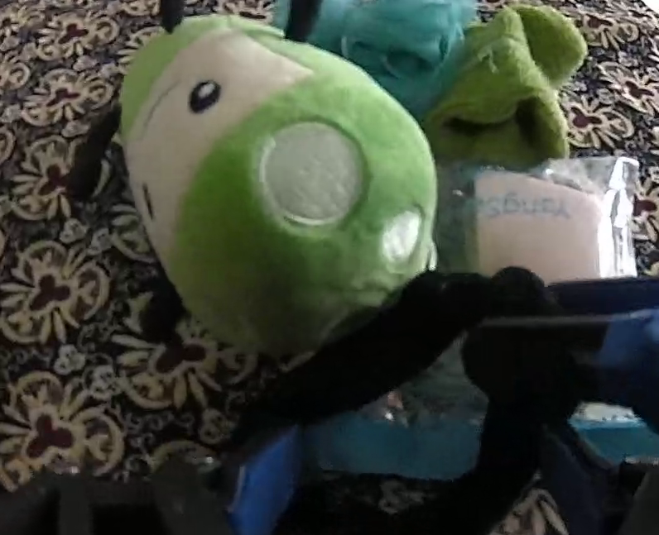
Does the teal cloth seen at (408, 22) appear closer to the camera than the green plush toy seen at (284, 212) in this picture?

No

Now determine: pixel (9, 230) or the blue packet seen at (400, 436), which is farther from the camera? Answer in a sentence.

Between pixel (9, 230) and the blue packet seen at (400, 436), the one lying at greater depth is pixel (9, 230).

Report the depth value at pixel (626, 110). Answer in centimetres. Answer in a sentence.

The z-distance from the camera to pixel (626, 110) is 26.4cm.

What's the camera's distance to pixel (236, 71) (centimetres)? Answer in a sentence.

The distance from the camera to pixel (236, 71) is 15.5cm.

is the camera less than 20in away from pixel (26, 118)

Yes

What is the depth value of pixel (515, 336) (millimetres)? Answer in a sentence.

Seen from the camera, pixel (515, 336) lies at a depth of 129mm.

